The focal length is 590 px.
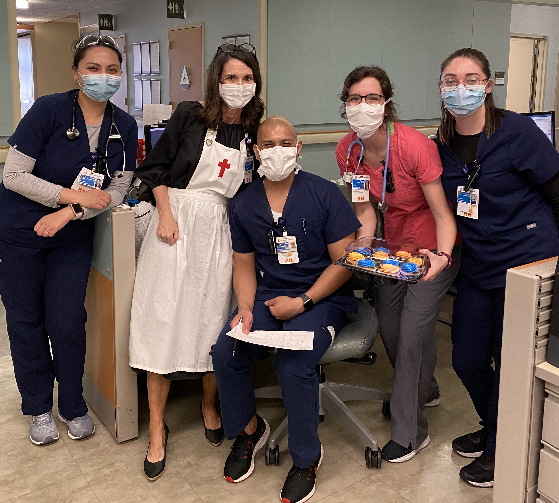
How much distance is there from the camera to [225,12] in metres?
5.74

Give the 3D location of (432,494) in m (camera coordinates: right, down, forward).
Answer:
(0.55, 0.87, 2.11)

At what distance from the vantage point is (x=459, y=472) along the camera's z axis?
87.9 inches

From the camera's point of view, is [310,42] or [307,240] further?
[310,42]

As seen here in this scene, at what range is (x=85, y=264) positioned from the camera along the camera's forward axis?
2.34 m

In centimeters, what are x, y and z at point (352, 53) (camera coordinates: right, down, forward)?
(67, -182, 538)

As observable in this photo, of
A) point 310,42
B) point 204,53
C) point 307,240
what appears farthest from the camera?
point 204,53

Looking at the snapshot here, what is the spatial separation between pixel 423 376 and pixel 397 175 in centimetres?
79

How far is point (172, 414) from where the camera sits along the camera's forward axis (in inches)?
104

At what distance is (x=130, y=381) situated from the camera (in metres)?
2.38

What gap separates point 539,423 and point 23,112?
487 inches

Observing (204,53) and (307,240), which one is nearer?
(307,240)

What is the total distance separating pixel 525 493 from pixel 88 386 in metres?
1.94

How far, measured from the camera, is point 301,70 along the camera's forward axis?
202 inches

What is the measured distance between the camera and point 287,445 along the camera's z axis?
2.39 m

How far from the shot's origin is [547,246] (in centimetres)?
201

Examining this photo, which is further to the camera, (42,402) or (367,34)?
(367,34)

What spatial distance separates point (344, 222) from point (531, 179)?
2.17ft

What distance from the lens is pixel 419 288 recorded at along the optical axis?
2.21 metres

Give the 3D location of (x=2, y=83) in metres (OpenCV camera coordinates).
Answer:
(-1.95, -1.18, 4.11)

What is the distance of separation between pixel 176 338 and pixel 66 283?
49 centimetres

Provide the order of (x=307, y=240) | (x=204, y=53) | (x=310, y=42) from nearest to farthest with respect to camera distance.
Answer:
(x=307, y=240) < (x=310, y=42) < (x=204, y=53)

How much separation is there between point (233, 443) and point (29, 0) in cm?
855
